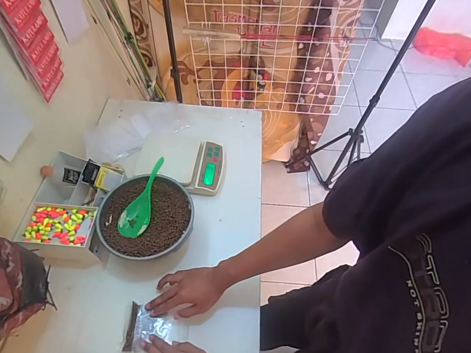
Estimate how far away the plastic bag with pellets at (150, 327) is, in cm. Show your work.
Edges: (123, 328), (187, 327)
Actual span across the line of sight ≈ 12.7 cm
Span in the image = √((187 − 123)² + (328 − 327)²) = 64 px
Focal length ≈ 300 px
Depth = focal length × actual span / span in the image = 300 × 12.7 / 64 = 59.5 cm
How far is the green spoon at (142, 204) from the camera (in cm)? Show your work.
Edges: (163, 158), (117, 226)
Actual span across the line of sight ≈ 18.4 cm
Span in the image = √((163 − 117)² + (226 − 158)²) = 82 px
Depth = focal length × actual span / span in the image = 300 × 18.4 / 82 = 67.3 cm
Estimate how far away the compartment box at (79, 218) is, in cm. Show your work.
Edges: (87, 160), (52, 265)
Actual span across the line of sight ≈ 26.0 cm
Span in the image = √((87 − 52)² + (265 − 160)²) = 111 px
Depth = focal length × actual span / span in the image = 300 × 26.0 / 111 = 70.3 cm
